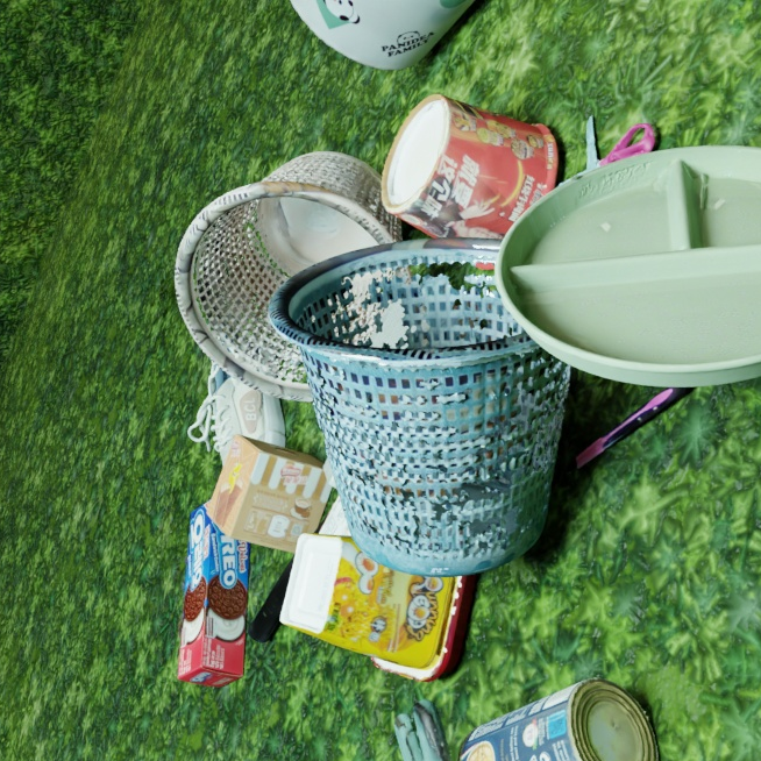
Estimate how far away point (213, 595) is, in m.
1.185
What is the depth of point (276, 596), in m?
1.078
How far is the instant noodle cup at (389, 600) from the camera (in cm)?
86.7
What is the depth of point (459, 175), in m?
0.886
